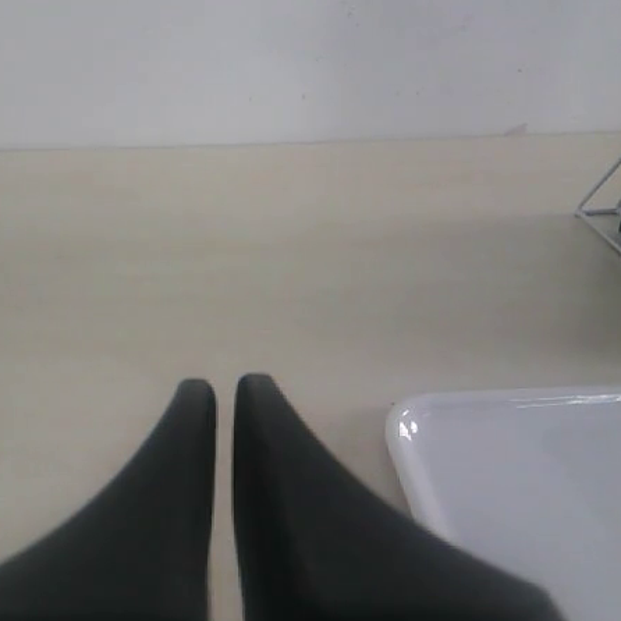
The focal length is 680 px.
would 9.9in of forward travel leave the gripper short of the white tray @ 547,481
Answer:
No.
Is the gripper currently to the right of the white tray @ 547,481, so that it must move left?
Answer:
No.
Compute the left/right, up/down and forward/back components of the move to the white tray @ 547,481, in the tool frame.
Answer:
Right 6.2in, down 5.6in, forward 7.2in.
